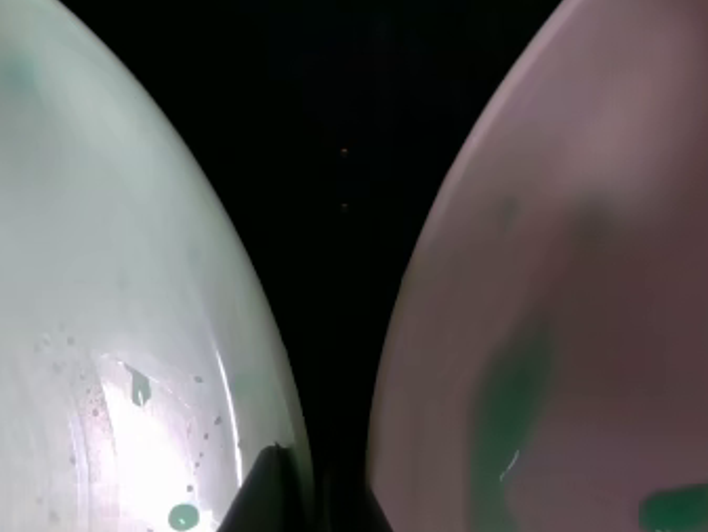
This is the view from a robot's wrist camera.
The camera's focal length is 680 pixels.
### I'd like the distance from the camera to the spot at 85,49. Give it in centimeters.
Around 10.6 cm.

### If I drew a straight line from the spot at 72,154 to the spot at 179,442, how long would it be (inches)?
It comes to 2.0 in.

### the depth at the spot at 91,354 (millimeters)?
Approximately 115 mm.

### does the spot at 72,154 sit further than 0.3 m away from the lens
No

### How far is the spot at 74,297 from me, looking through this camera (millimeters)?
Maybe 116 mm.

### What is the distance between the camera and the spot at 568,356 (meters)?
0.110 m, roughly.

